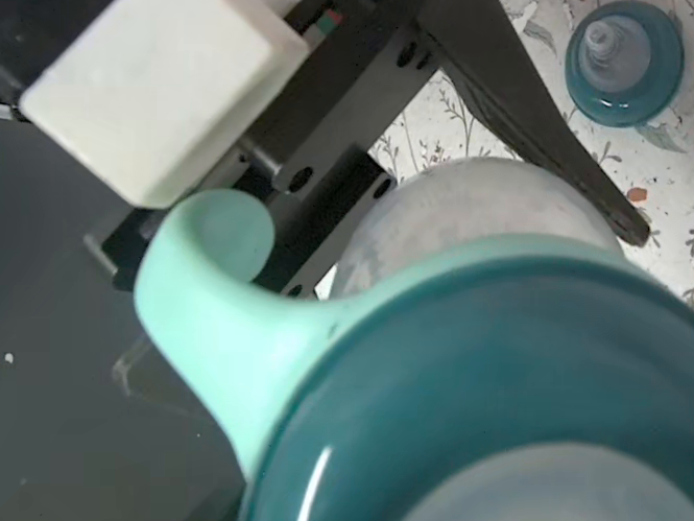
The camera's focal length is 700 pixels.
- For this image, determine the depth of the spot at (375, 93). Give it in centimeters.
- 17.0 cm
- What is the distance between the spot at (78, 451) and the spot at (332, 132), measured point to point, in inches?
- 19.0 in
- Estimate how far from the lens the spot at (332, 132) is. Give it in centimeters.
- 16.5 cm
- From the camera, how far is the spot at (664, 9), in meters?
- 0.346 m
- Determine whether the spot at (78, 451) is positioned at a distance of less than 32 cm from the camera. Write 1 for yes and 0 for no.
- 0
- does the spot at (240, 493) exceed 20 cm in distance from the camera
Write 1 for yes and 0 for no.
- 0
